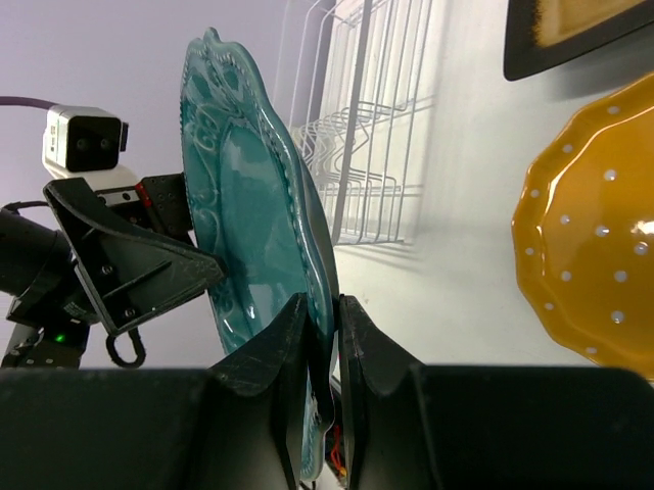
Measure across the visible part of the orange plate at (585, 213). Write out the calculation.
Physical size ≈ 17.7 cm
Edge pixels: (582, 108), (582, 354)
Size in pixels = 354 - 108 = 246 px
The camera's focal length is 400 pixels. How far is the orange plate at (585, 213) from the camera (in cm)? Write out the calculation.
Depth = focal length · physical size / size in pixels = 400 · 17.7 / 246 = 28.8 cm
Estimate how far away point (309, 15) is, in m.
0.809
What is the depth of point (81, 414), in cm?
3.2
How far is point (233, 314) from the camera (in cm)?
23.2
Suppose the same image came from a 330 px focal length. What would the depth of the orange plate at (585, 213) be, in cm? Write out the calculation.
Depth = focal length · physical size / size in pixels = 330 · 17.7 / 246 = 23.7 cm
